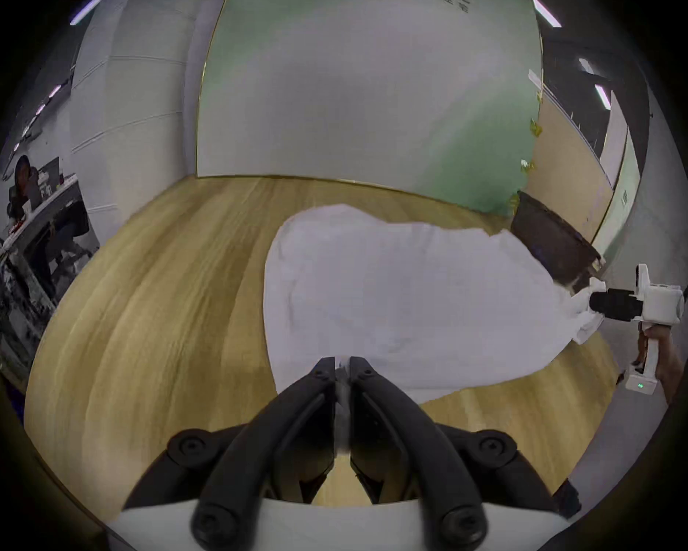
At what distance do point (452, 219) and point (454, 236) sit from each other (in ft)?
0.589

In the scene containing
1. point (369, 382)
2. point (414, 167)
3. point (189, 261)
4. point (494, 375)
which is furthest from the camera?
point (414, 167)

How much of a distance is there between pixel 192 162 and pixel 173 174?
7.2 centimetres

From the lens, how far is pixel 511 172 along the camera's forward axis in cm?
56.7

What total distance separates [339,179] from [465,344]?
502mm

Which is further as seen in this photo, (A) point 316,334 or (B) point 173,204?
(B) point 173,204

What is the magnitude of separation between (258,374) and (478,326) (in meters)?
0.248

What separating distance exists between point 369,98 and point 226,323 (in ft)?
1.916

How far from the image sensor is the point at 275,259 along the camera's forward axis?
0.793ft

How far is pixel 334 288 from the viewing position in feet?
0.732

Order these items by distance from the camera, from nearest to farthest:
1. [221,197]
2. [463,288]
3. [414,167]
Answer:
1. [463,288]
2. [221,197]
3. [414,167]

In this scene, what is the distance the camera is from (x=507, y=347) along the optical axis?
0.203 meters

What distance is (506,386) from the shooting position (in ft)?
0.535

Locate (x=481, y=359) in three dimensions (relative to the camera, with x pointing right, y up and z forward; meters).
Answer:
(0.151, -0.092, 0.187)

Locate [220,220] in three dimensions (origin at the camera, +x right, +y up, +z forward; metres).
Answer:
(-0.207, 0.092, 0.303)

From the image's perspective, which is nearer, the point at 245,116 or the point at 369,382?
the point at 369,382

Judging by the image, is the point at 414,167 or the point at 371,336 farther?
the point at 414,167

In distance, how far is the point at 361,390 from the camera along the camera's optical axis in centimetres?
7.9

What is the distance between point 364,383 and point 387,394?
0.038 ft

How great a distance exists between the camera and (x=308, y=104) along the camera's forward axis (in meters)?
0.405

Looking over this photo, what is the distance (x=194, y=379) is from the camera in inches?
5.03

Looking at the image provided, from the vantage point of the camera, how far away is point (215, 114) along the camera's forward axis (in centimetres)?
36.5

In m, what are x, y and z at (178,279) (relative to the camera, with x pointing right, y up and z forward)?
(-0.195, -0.005, 0.197)
